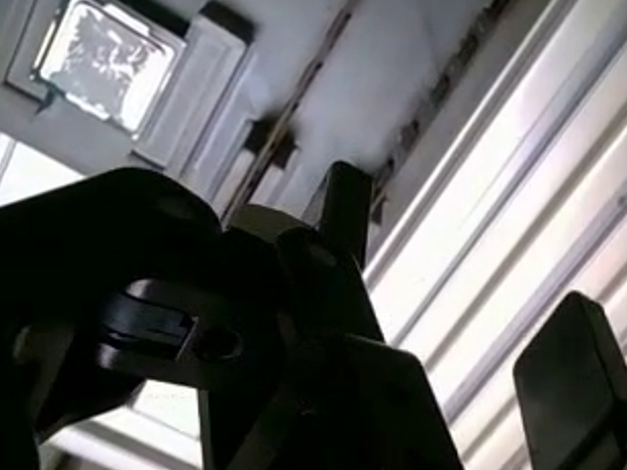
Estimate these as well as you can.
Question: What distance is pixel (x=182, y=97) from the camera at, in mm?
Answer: 265

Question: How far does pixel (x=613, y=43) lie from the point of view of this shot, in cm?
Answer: 25.8

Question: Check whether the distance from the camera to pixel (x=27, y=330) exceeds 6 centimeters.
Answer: yes

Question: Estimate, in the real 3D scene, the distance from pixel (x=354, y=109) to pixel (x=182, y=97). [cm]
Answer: 5.5

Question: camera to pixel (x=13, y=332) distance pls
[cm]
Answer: 8.2

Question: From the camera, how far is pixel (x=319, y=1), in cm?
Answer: 25.8

